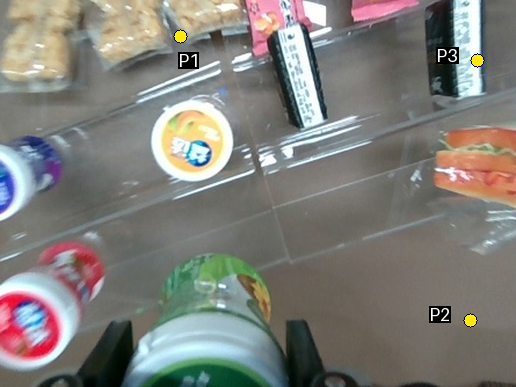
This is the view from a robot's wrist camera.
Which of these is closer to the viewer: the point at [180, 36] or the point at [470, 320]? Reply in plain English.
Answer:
That would be the point at [180, 36].
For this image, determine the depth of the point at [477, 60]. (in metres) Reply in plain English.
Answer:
Looks like 0.326 m.
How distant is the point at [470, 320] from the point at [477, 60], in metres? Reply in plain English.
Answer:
0.333 m or so.
